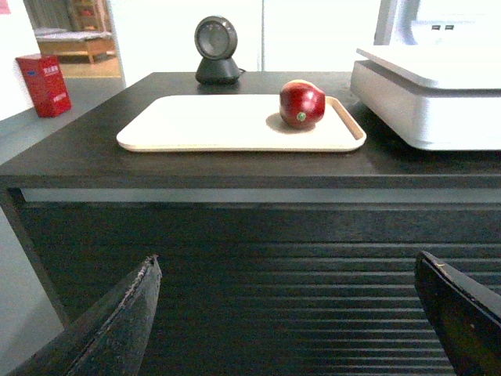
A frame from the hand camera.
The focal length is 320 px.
Euclidean the checkout–the dark red mango:
21.1 centimetres
Euclidean the white scale–the stand:
49.5 centimetres
width across the dark red mango:
6.0 centimetres
closer one (the stand, the white scale):
the white scale
sensor-to-checkout distance:
36.4 centimetres
